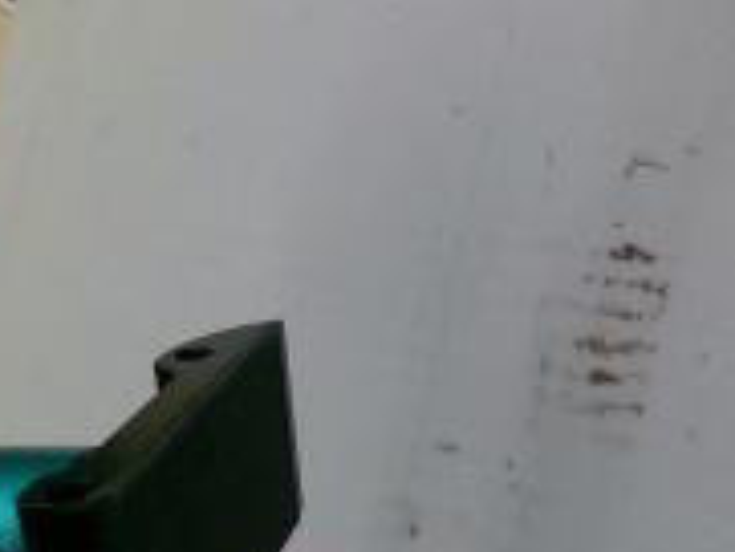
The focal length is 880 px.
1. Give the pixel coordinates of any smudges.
(x=619, y=322)
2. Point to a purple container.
No purple container in view, so I can't say.
